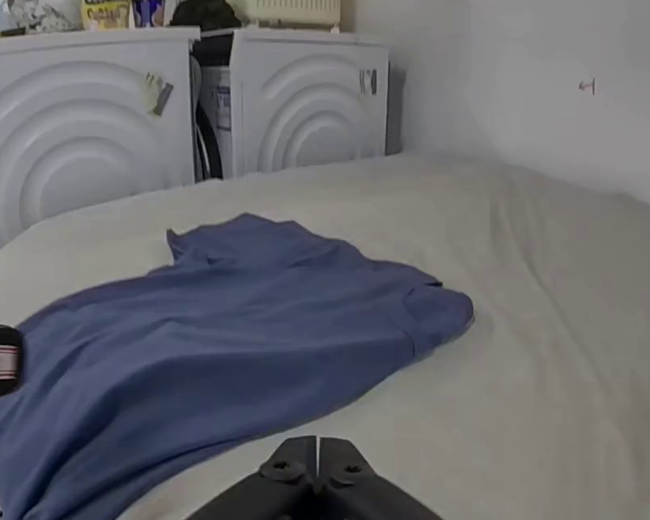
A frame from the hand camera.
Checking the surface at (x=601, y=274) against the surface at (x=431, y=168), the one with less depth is the surface at (x=601, y=274).
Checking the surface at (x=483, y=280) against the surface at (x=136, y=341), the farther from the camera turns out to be the surface at (x=483, y=280).
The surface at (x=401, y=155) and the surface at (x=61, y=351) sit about 98.8 centimeters from each other.
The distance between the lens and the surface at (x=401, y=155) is 118.1 centimeters.
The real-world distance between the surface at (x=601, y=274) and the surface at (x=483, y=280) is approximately 17.7 centimeters.
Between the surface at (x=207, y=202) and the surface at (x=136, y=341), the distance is 45.4 centimeters.
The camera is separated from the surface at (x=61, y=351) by 37.3 centimeters.
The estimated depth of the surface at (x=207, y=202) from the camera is 78.7 centimeters.
